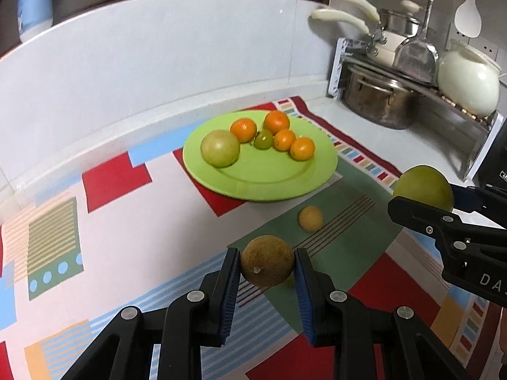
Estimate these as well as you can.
Compared to 5 centimetres, is the small brown fruit at pixel <268, 258> wider?
1) Yes 2) No
Answer:
2
which one closer to camera, the green plate or the green fruit at pixel <422, 183>?
1) the green fruit 2) the green plate
Answer:
1
Camera distance of the small brown fruit at pixel <268, 258>?
1) 16 centimetres 2) 40 centimetres 3) 10 centimetres 4) 25 centimetres
Answer:
3
